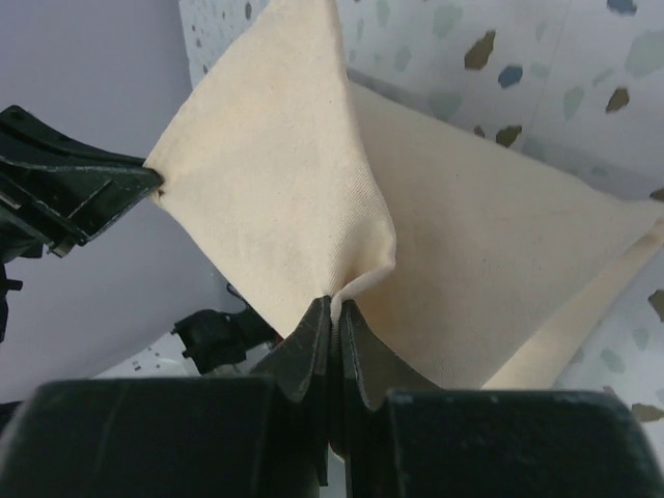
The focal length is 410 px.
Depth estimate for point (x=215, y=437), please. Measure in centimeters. About 3.1 centimeters.
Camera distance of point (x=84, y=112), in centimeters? About 61.9 centimeters.
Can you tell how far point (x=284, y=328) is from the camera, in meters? About 0.188 meters.
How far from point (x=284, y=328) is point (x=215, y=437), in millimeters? About 159 millimeters.
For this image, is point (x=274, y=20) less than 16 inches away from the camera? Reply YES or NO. YES.
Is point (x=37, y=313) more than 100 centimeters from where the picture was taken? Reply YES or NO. NO.
